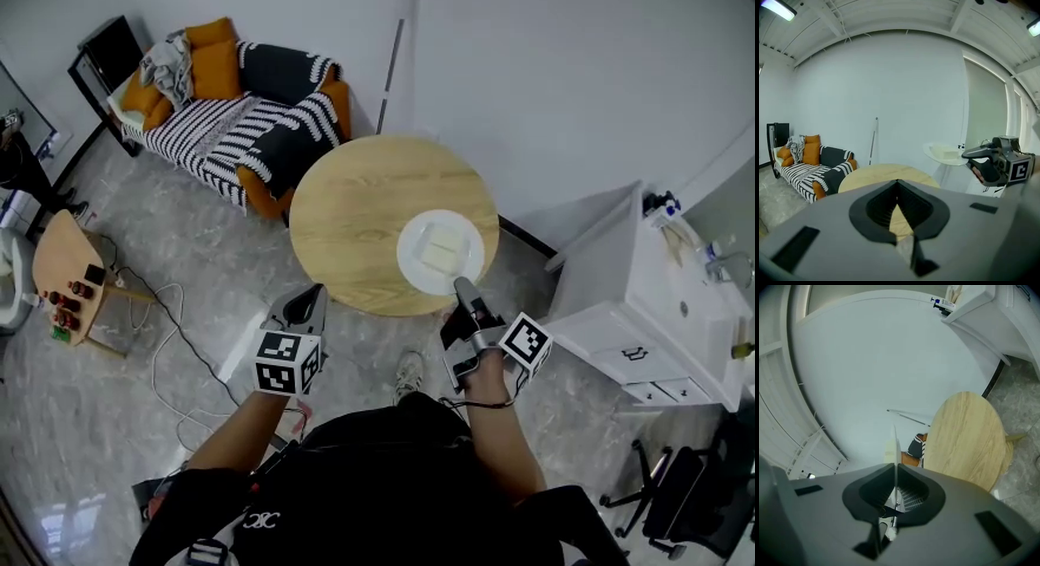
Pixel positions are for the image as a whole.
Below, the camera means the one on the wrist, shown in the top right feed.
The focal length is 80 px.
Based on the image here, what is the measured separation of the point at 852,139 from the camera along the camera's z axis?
1073mm

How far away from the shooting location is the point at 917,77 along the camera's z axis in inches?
35.41

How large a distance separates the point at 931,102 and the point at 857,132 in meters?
1.038

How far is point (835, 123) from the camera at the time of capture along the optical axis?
1.052 meters

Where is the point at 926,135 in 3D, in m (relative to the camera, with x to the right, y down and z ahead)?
(0.340, -0.065, 1.008)

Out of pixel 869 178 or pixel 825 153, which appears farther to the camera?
pixel 825 153

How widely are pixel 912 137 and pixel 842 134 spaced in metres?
1.015

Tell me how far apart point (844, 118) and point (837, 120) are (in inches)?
5.54

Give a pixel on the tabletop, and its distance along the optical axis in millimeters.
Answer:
(880, 175), 540 millimeters

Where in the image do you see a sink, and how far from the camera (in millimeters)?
(945,154), 211 millimeters

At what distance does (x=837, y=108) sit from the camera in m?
1.014

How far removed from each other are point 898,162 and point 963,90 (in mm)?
1353

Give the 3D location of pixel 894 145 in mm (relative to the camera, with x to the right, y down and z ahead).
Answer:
(-59, 60, 1050)

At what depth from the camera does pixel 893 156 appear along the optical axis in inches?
42.36

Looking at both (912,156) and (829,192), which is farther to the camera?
(912,156)

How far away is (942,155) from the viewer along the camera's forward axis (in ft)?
0.698

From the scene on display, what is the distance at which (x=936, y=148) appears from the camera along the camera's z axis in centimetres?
24.7

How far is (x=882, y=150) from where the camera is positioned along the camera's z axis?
3.514 ft

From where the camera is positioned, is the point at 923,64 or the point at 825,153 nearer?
the point at 923,64
